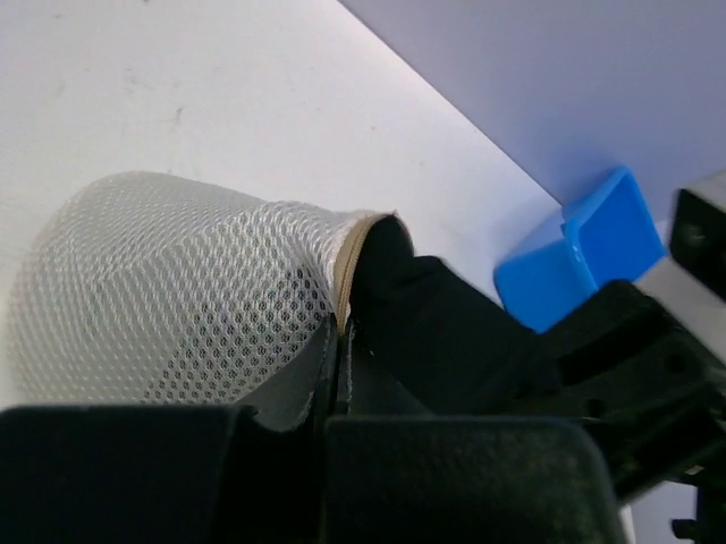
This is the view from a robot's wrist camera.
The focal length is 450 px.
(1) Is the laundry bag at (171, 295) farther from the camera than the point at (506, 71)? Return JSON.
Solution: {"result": false}
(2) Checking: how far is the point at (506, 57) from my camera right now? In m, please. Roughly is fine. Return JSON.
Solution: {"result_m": 0.57}
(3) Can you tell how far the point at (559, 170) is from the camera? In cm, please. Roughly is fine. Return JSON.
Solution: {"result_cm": 77}
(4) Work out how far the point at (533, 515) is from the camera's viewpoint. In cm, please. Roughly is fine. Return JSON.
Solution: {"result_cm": 3}
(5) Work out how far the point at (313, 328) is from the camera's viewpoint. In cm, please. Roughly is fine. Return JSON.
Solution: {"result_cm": 14}
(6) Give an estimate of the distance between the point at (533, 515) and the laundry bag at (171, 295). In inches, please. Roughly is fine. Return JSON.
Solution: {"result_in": 6}
